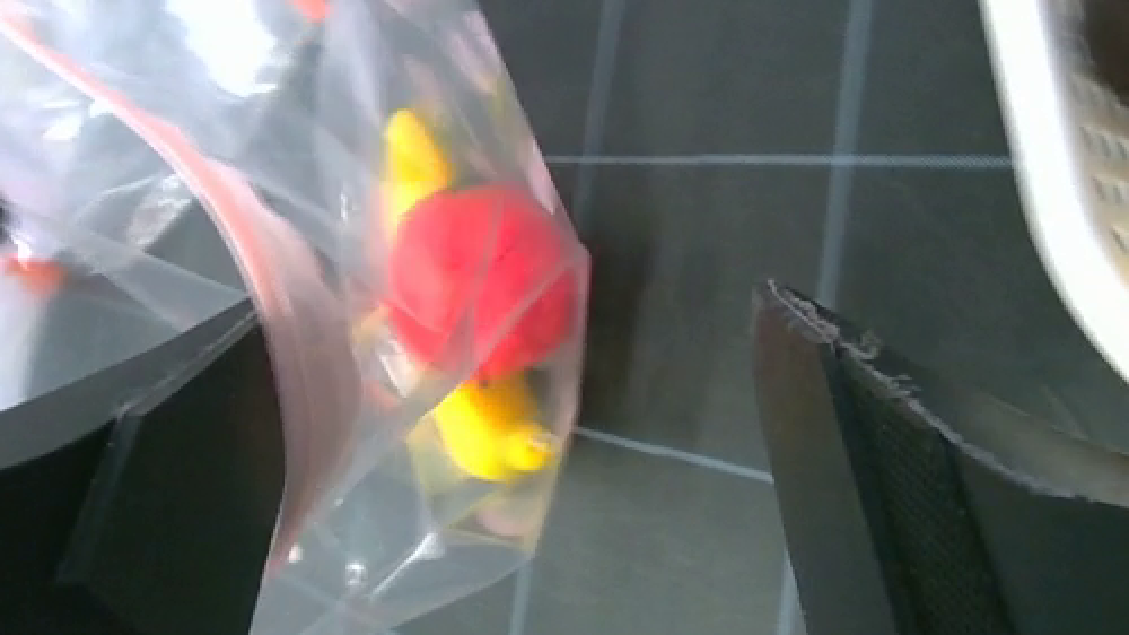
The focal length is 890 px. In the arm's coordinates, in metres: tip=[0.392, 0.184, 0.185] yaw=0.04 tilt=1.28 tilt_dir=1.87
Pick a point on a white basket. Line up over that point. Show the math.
White basket: pixel (1107, 181)
Spot straight below the gripper: (889, 383)
Error right in the picture: about 0.074 m
Error up in the picture: about 0.032 m
Picture right, in the arm's axes = (cos(yaw), sin(yaw)) = (cos(0.04), sin(0.04)) = (0.999, 0.040)
Picture up, in the arm's axes = (-sin(yaw), cos(yaw)) = (-0.040, 0.999)
Move = error right * picture right + error up * picture up = 0.074 * (0.999, 0.040) + 0.032 * (-0.040, 0.999) = (0.073, 0.035) m
New position = tip + move = (0.392, 0.184) + (0.073, 0.035) = (0.465, 0.219) m
Length of the move = sqrt(0.073^2 + 0.035^2) = 0.081 m
Lined up to begin with (within 0.02 m)? 0.081 >= 0.02, so no
